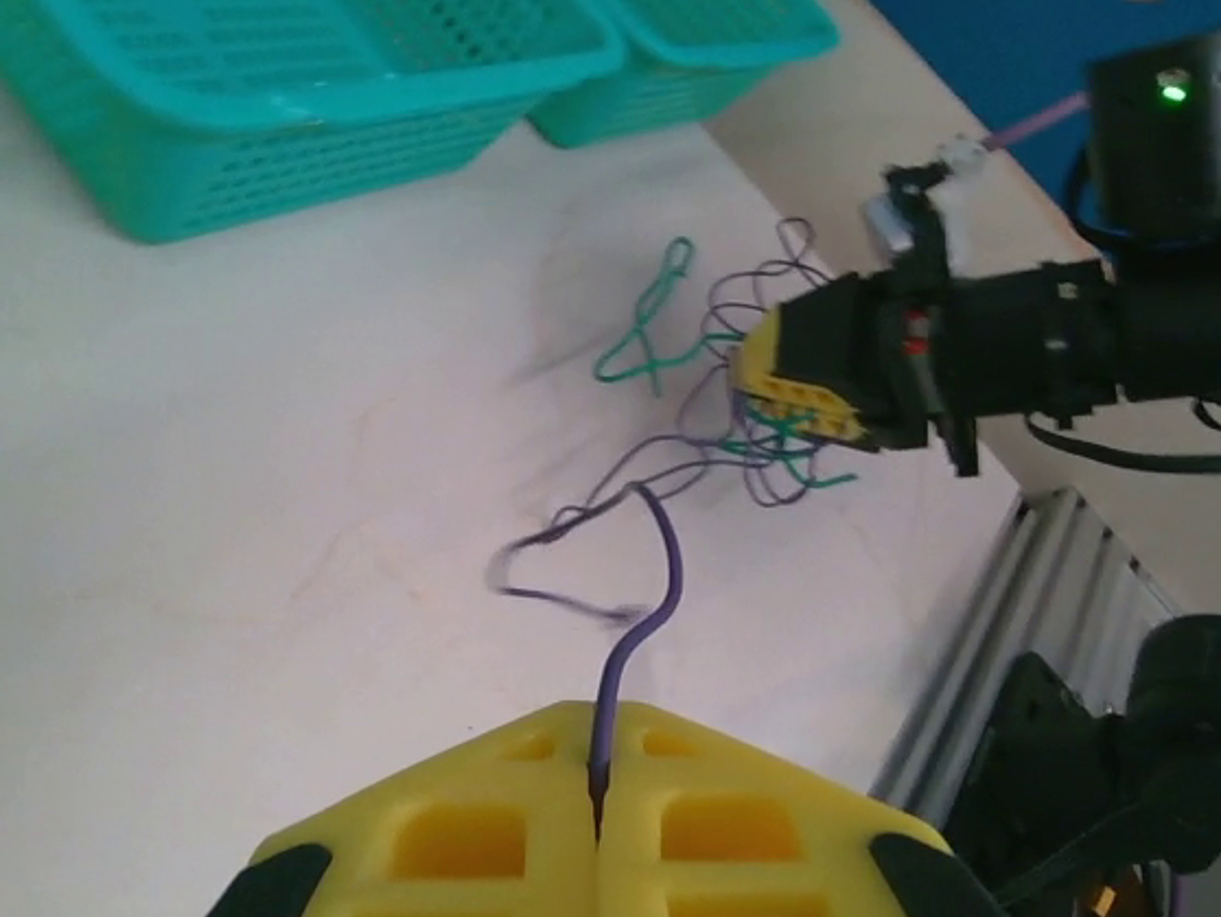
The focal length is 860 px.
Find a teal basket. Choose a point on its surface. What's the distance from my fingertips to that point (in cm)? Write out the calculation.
Where the fingertips would meet: at (601, 747), depth: about 9.4 cm
Teal basket: at (224, 62), depth: about 41.2 cm
Ahead = object depth - fingertip depth = 41.2 - 9.4 = 31.8 cm
Right of the fingertips: about -17.7 cm
Down from the fingertips: about -21.1 cm
Distance = sqrt(ahead^2 + right^2 + down^2) = sqrt(31.8^2 + (-17.7)^2 + (-21.1)^2) = 42.1 cm
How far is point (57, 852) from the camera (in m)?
0.23
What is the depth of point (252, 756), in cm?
26.3
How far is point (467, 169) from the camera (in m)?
0.47
